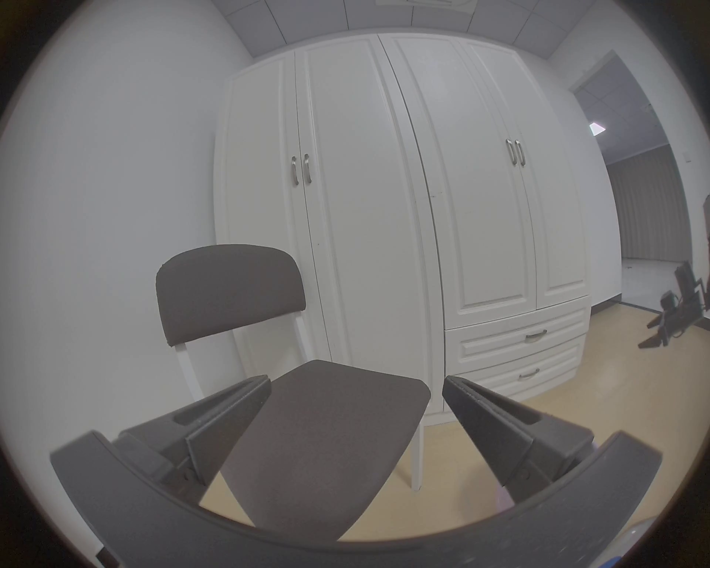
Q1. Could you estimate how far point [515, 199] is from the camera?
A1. 20.6in

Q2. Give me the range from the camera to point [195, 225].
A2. 29.0in

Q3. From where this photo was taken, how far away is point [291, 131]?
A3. 22.3in

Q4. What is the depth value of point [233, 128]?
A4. 22.9in

